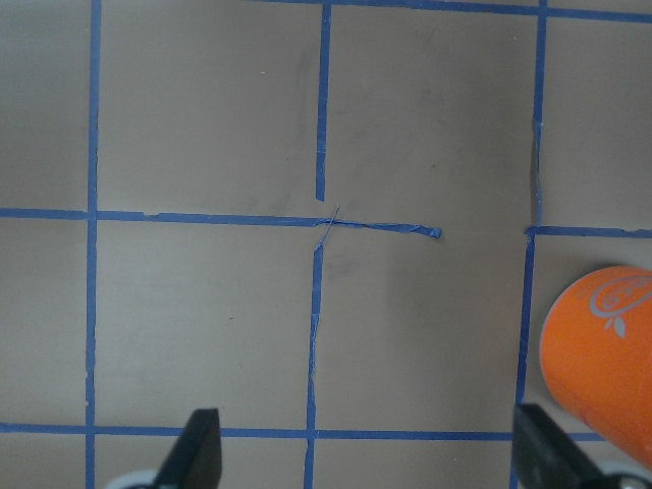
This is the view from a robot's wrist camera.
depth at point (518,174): 21 inches
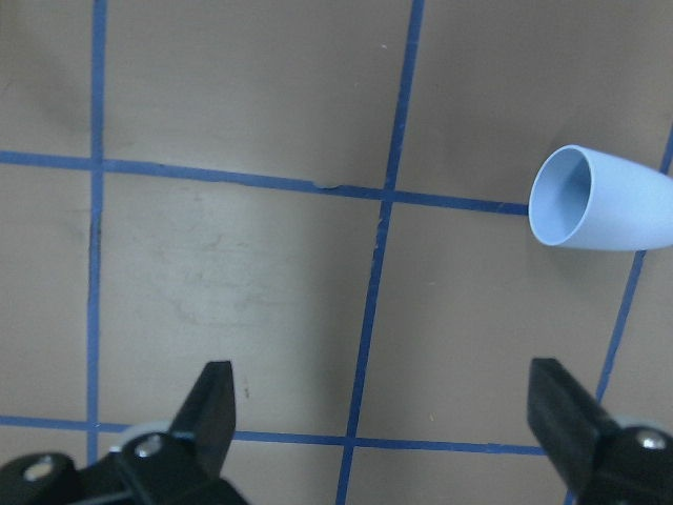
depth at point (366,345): 18 inches
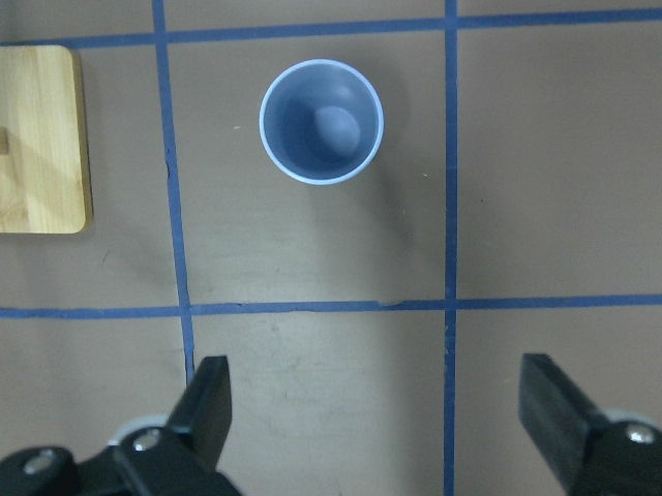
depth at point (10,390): 18 inches
